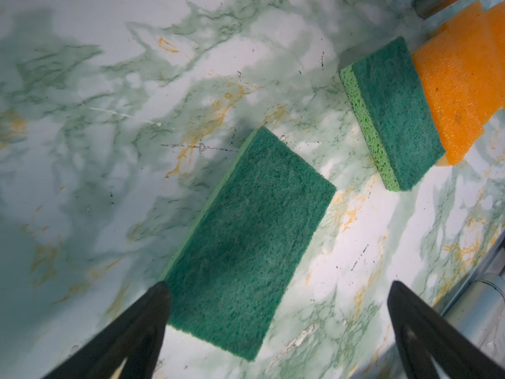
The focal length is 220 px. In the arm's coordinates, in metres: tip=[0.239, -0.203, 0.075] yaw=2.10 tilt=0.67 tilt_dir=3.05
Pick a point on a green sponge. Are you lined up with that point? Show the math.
Green sponge: at (229, 272)
Spot straight below the gripper: (243, 258)
Offset right in the picture ≈ -0.009 m
Offset up in the picture ≈ -0.007 m
Picture right, in the arm's axes = (cos(yaw), sin(yaw)) = (cos(2.10), sin(2.10)) = (-0.505, 0.863)
Picture up, in the arm's axes = (-sin(yaw), cos(yaw)) = (-0.863, -0.505)
Move = offset right × picture right + offset up × picture up = -0.009 × (-0.505, 0.863) + (-0.007) × (-0.863, -0.505) = (0.011, -0.004) m
Goal = tip + move = (0.239, -0.203) + (0.011, -0.004) = (0.250, -0.207) m
Distance to move = √(0.011² + (-0.004)²) = 0.012 m
Lined up (within 0.02 m)? 0.012 < 0.02, so yes
